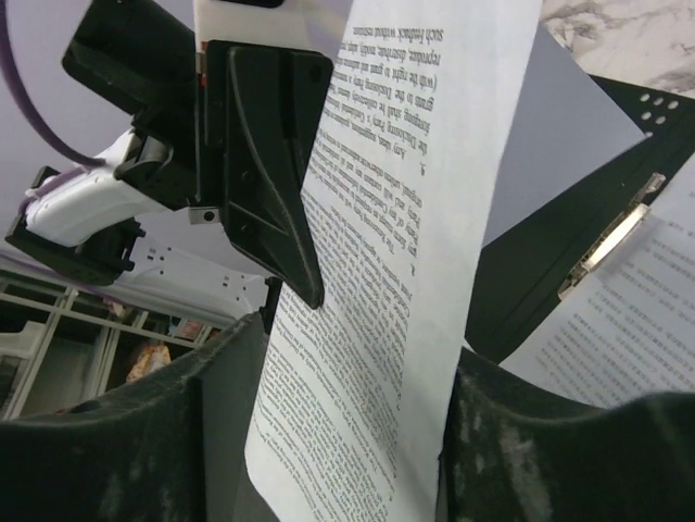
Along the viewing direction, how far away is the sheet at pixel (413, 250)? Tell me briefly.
118 mm, roughly.
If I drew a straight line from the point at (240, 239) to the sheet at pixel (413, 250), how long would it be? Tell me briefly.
Looks like 138 mm.
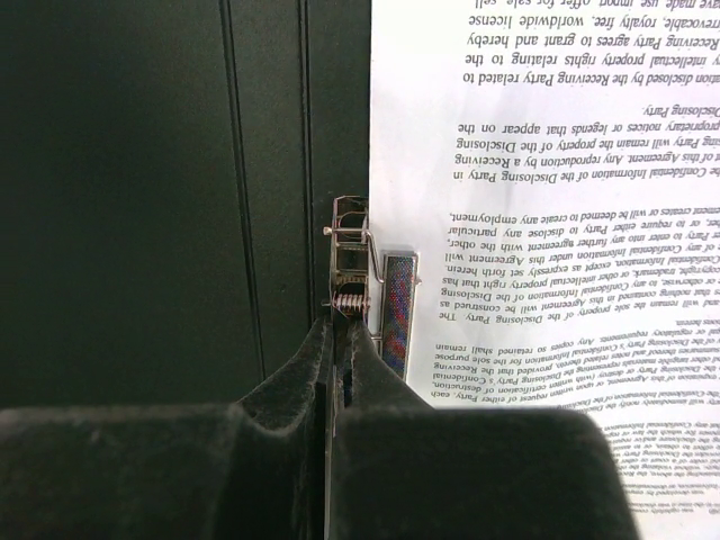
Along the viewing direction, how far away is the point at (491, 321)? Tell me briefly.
167 mm, roughly.
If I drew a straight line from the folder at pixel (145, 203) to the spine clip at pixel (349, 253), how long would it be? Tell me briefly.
Looks like 78 mm.
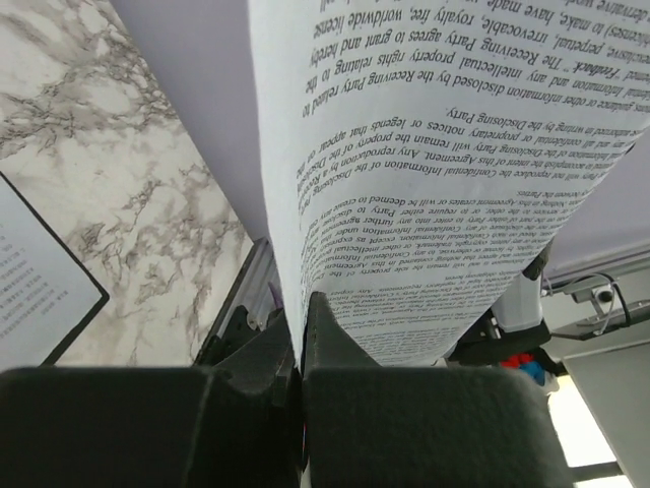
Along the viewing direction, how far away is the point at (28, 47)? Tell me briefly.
439 mm, roughly.
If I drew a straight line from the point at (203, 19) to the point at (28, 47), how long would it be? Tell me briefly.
Looks like 273 mm.
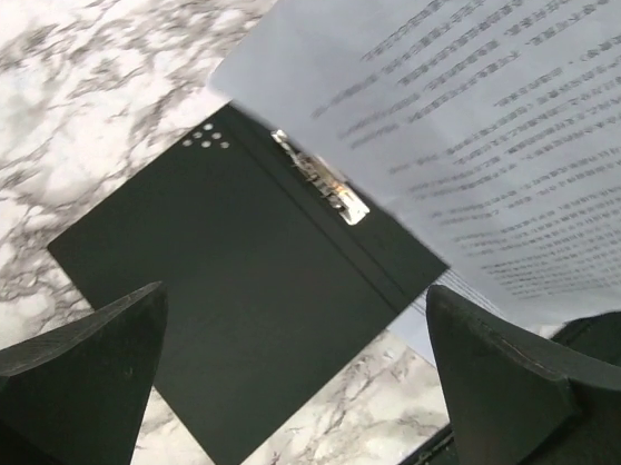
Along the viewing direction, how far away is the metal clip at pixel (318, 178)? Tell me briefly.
484 mm, roughly.
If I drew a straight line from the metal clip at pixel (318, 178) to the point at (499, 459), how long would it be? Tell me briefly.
Looks like 410 mm.
